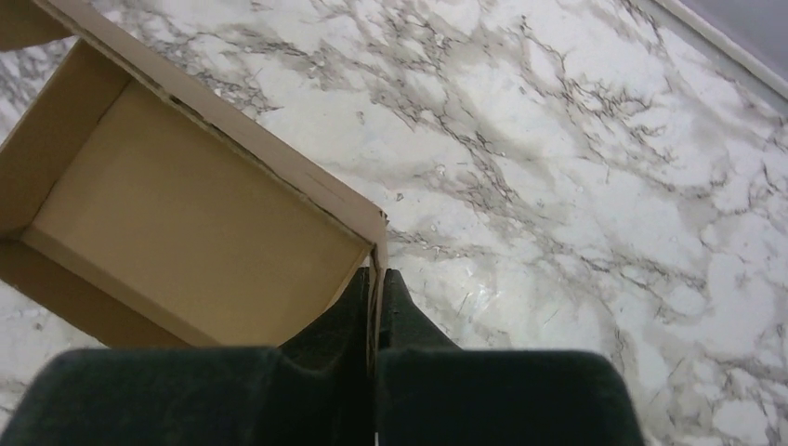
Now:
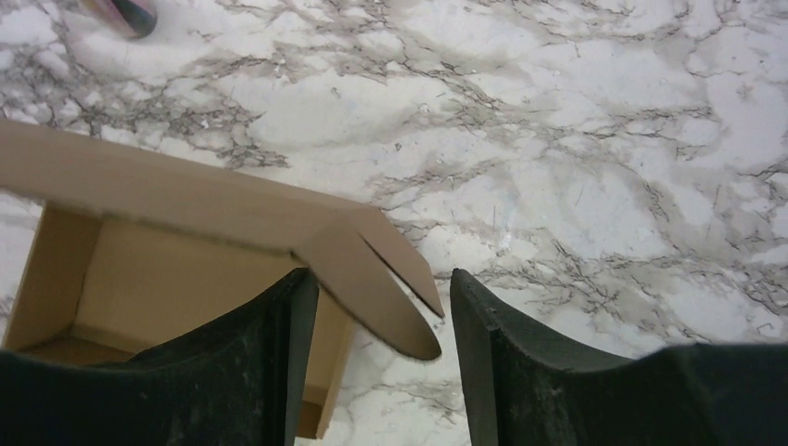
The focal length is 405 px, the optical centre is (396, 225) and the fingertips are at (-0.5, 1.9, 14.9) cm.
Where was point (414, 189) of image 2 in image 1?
[398, 245]
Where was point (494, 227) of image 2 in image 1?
[459, 313]
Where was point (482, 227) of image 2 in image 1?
[448, 308]
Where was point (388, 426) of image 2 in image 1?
out of view
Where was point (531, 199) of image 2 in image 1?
[504, 300]
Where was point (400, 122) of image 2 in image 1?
[411, 173]
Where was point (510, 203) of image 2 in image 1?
[484, 296]
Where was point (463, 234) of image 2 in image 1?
[426, 308]
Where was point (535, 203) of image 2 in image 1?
[507, 305]
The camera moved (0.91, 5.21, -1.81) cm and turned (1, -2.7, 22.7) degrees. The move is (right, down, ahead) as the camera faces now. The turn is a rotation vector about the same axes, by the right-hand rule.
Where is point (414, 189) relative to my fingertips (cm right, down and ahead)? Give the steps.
Same point in image 1: (398, 245)
Lens distortion: small
Without the rotation = (398, 245) rotated by (-1, 2.7, -22.7) degrees = (426, 246)
Parallax in y = 246 − 189 = 57 px
Pixels from centre = 246 − 225 = 21 px
Depth = (focal length × move down − pixels from centre × move ahead) / parallax = (405 × 5.21 − 21 × (-1.81)) / 57 = (2110.05 − (-38.01)) / 57 = 2148.06 / 57 = 37.7 cm
Right of the camera = (x − centre x) × depth / focal length = (414 − 396) × 37.7 / 405 = 1.7 cm
Down from the camera = (y − centre y) × depth / focal length = (189 − 225) × 37.7 / 405 = -3.4 cm
Offset = (right, down, depth) − fingertips = (1.7, -3.4, 37.7) − (-0.5, 1.9, 14.9) = (2.2, -5.3, 22.8) cm
If I closed now, would that point be between the fingertips? no
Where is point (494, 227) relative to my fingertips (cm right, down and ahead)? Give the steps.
Same point in image 1: (459, 313)
Lens distortion: small
Without the rotation = (459, 313) rotated by (-1, 2.7, -22.7) degrees = (509, 286)
Parallax in y = 286 − 227 = 59 px
Pixels from centre = 286 − 225 = 61 px
Depth = (focal length × move down − pixels from centre × move ahead) / parallax = (405 × 5.21 − 61 × (-1.81)) / 59 = (2110.05 − (-110.41)) / 59 = 2220.46 / 59 = 37.6 cm
Right of the camera = (x − centre x) × depth / focal length = (494 − 396) × 37.6 / 405 = 9.1 cm
Down from the camera = (y − centre y) × depth / focal length = (227 − 225) × 37.6 / 405 = 0.2 cm
Offset = (right, down, depth) − fingertips = (9.1, 0.2, 37.6) − (-0.5, 1.9, 14.9) = (9.6, -1.7, 22.7) cm
If I closed now, would that point be between the fingertips? no
